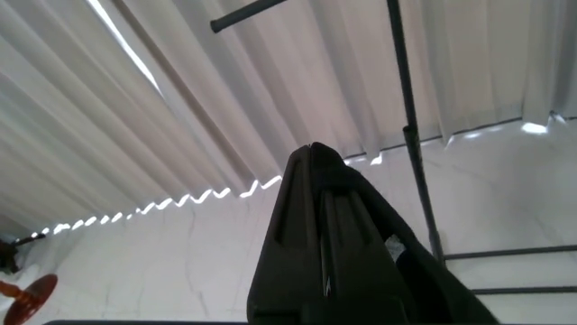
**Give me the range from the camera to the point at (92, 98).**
153.9 cm

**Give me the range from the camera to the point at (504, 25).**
110.8 cm

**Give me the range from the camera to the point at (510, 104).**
136.2 cm

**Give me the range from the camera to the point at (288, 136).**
158.5 cm

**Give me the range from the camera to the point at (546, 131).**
130.6 cm

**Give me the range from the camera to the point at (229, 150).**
172.6 cm

